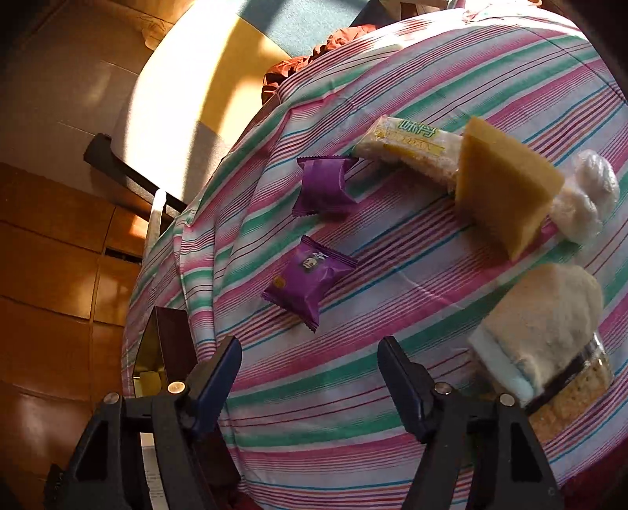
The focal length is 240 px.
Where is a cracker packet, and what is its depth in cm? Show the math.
Pixel: (314, 268)
Edges: (289, 311), (329, 248)
Size in pixels = √((329 - 289)² + (311 - 248)²) = 75 px
Physical size ≈ 6.1 cm
Depth = focal length × physical size / size in pixels = 240 × 6.1 / 75 = 19.5 cm
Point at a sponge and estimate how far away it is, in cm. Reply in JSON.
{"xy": [506, 184], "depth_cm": 7.9}
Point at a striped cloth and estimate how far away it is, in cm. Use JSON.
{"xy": [313, 431], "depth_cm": 16.7}
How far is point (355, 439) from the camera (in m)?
0.145
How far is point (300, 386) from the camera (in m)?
0.186
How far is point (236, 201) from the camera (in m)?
0.317
